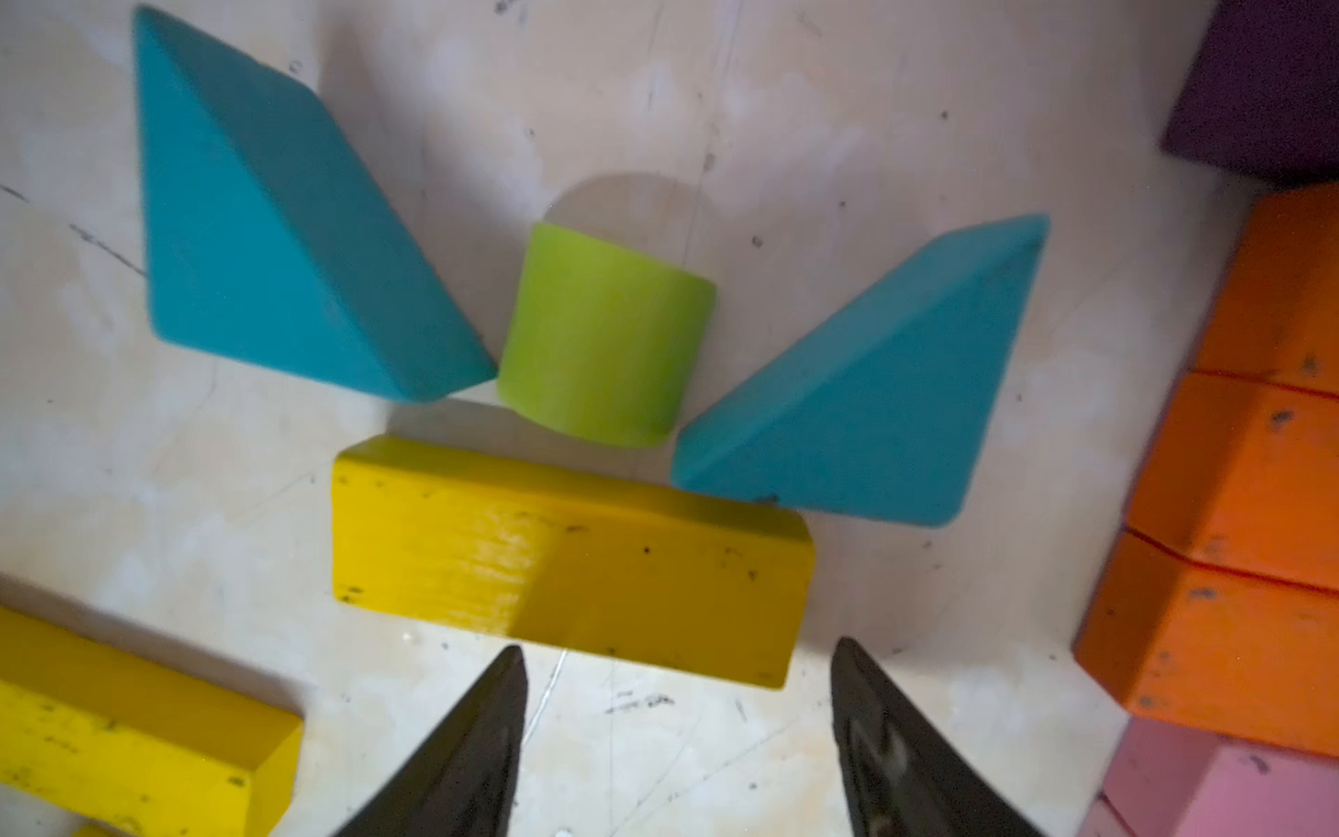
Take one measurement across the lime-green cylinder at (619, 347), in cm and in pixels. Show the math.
True span ≈ 3.3 cm
Edges: (513, 314), (692, 371)
Span in the image = √((692 − 513)² + (371 − 314)²) = 188 px
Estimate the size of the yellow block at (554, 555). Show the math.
True span ≈ 8.9 cm
Edges: (334, 514), (804, 603)
Span in the image = √((804 − 334)² + (603 − 514)²) = 478 px
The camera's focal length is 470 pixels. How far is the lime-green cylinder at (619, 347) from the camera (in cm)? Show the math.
Distance = focal length × true span / span in the image = 470 × 3.3 / 188 = 8.2 cm
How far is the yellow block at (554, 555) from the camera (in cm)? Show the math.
Distance = focal length × true span / span in the image = 470 × 8.9 / 478 = 8.8 cm
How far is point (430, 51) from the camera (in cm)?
8.5
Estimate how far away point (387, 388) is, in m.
0.067
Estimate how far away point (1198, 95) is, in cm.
7.7
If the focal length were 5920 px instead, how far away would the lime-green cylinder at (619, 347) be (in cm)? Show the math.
Distance = focal length × true span / span in the image = 5920 × 3.3 / 188 = 103.9 cm
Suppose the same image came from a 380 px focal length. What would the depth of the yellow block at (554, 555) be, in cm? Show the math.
Distance = focal length × true span / span in the image = 380 × 8.9 / 478 = 7.1 cm
